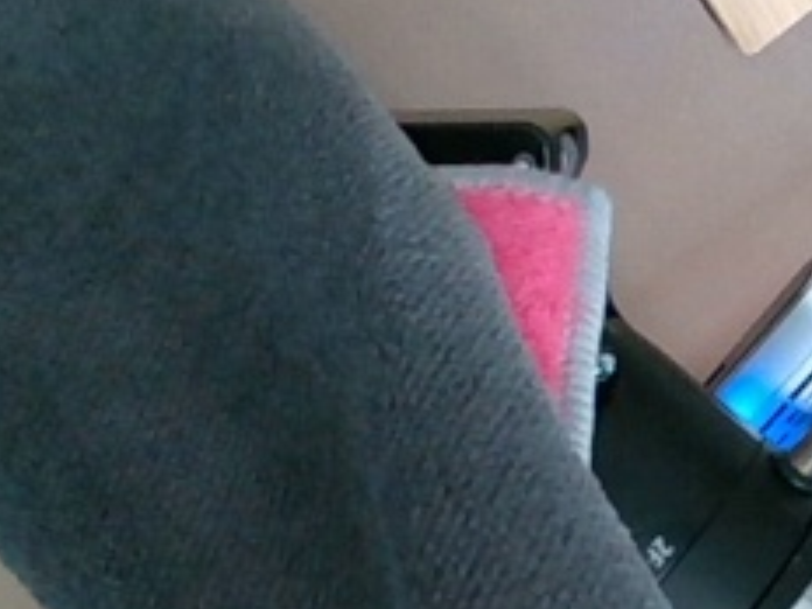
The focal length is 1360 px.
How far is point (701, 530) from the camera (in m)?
0.324
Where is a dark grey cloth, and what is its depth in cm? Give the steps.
Location: (64, 187)
Edges: (8, 559), (447, 189)
Size in the image = √((447 − 8)² + (559 − 189)²) = 574 px
True size ≈ 8.2 cm
Distance from the camera = focal length × true size ÷ size in the image = 1360 × 8.2 ÷ 574 = 19.4 cm
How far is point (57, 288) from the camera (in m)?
0.196
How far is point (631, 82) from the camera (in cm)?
63.6
